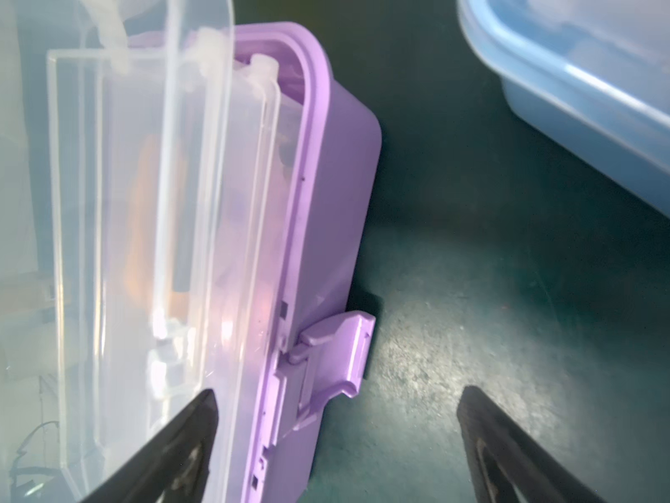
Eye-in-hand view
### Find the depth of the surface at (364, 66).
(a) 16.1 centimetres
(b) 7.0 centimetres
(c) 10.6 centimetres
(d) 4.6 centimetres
a

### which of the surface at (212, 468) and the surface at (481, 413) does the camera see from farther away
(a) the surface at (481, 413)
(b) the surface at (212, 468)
b

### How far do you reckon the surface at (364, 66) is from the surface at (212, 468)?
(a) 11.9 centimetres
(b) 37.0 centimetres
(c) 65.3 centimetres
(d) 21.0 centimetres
d

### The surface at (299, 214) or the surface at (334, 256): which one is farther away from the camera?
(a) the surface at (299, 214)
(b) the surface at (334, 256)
b

